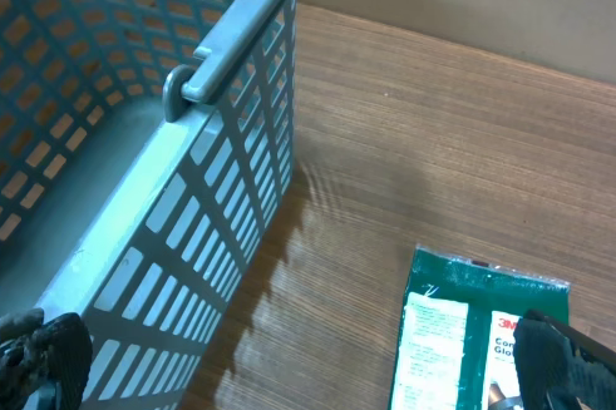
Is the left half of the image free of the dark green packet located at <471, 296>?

yes

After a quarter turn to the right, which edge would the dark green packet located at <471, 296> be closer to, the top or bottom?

bottom

